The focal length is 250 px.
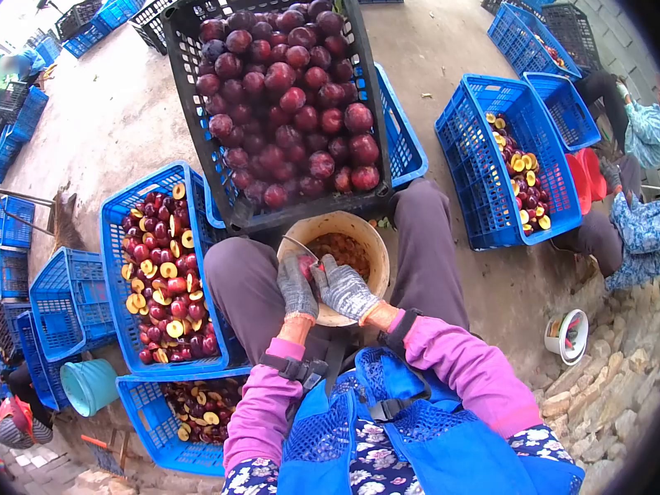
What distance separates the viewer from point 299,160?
49.7 centimetres

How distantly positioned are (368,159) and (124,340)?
797mm

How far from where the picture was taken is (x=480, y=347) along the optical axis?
0.298 metres

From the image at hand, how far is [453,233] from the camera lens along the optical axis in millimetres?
855

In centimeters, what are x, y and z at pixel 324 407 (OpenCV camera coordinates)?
(-0.4, 20.6, 27.9)

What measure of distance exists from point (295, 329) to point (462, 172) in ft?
2.521

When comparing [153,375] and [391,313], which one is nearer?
[391,313]

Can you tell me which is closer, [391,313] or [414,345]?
[414,345]

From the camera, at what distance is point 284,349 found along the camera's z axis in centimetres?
37.7

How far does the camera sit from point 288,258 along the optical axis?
440 mm

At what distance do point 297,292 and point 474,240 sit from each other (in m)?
0.710

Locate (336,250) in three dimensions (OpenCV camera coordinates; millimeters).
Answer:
(22, 10, 836)

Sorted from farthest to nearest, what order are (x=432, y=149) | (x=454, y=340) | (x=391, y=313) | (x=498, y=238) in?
(x=432, y=149)
(x=498, y=238)
(x=391, y=313)
(x=454, y=340)

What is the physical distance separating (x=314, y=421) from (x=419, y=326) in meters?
0.203

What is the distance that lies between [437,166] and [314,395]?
0.870m

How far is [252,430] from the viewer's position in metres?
0.277

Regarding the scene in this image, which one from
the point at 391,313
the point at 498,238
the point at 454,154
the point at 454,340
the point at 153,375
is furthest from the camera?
the point at 454,154

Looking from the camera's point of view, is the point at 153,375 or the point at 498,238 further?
the point at 498,238

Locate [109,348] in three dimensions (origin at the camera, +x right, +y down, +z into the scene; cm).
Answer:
(-103.9, 50.9, 79.5)

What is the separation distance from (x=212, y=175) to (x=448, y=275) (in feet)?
1.494

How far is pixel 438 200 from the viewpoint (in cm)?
41.6

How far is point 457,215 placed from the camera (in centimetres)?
85.2

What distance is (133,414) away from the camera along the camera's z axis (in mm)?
494
